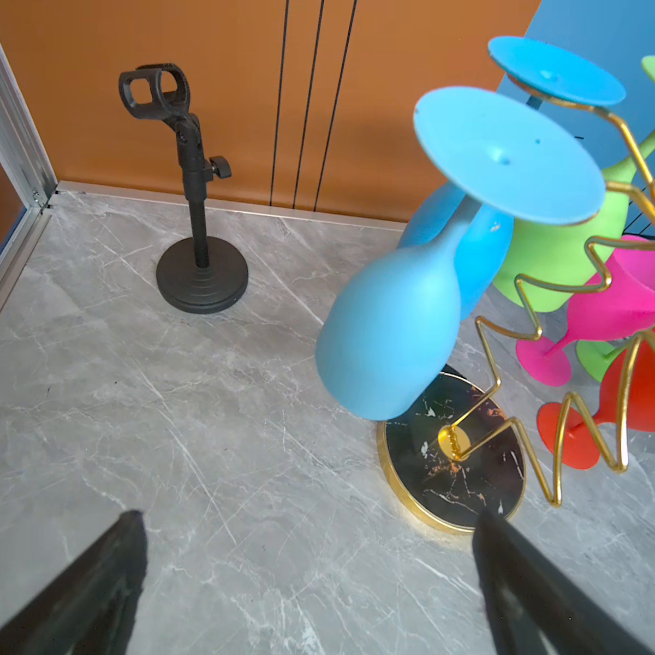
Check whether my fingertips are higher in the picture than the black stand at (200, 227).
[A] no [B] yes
[A]
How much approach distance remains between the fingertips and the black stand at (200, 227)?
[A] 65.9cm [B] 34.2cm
[B]
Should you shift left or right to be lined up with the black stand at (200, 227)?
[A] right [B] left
[B]
